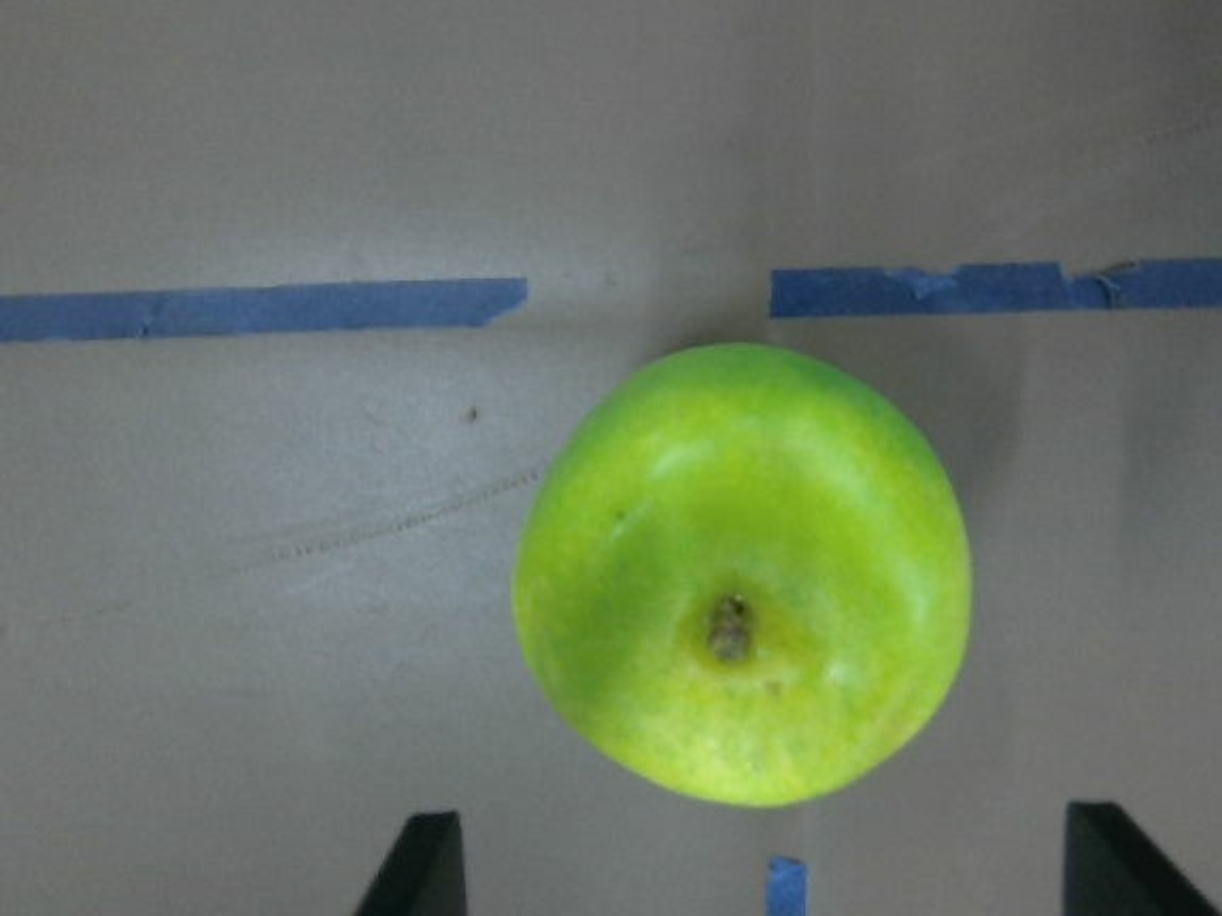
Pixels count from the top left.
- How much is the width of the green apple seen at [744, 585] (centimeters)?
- 7.8 cm
